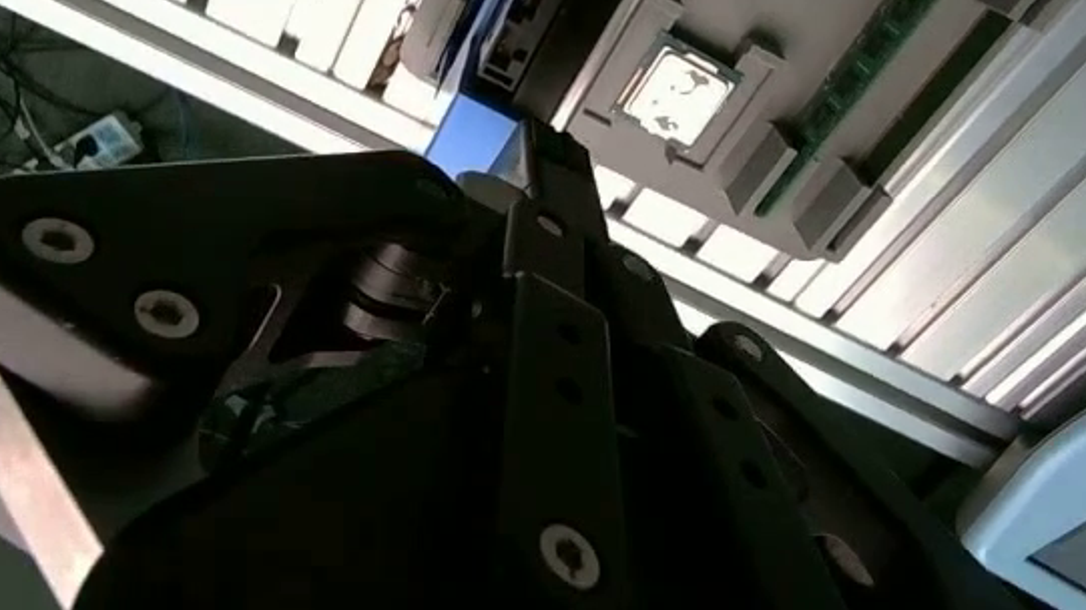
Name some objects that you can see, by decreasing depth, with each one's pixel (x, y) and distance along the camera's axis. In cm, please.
white power strip: [111, 141]; 128.2 cm
green RAM module: [990, 29]; 29.1 cm

